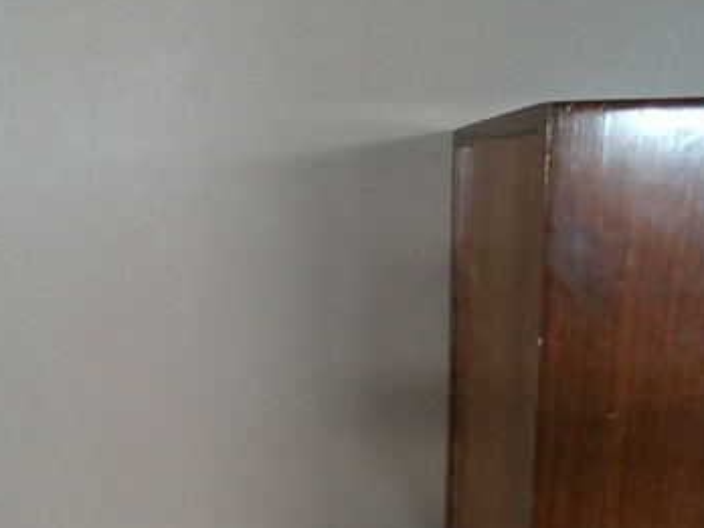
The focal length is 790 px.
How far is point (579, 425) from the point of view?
39.9 cm

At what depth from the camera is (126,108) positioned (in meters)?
0.580

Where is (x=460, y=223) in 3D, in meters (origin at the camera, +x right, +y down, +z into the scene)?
(0.077, -0.028, 0.591)

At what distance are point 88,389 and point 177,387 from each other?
2.81 inches

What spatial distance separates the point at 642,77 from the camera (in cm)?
60.8

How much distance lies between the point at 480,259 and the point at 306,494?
0.238m

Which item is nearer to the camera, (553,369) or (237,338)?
(553,369)

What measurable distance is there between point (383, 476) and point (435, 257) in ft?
0.582

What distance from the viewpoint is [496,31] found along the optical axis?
23.50 inches

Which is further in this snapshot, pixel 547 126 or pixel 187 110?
pixel 187 110

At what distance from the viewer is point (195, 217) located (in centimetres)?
59.1

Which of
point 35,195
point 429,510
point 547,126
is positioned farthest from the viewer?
point 429,510

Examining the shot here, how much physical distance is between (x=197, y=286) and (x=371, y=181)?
153mm

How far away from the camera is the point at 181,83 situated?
58.2 centimetres

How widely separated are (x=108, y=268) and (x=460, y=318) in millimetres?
269

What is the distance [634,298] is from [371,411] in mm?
269

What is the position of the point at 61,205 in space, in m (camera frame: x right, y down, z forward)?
(-0.221, -0.045, 0.582)

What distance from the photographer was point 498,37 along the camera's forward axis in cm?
59.8

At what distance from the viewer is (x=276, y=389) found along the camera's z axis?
60.8 centimetres

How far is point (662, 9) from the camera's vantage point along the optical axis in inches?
23.81

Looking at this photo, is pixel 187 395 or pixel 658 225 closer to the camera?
pixel 658 225

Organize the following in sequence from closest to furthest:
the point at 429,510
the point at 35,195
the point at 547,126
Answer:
the point at 547,126 → the point at 35,195 → the point at 429,510

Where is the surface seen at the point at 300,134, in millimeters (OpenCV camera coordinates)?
(-40, -95, 592)
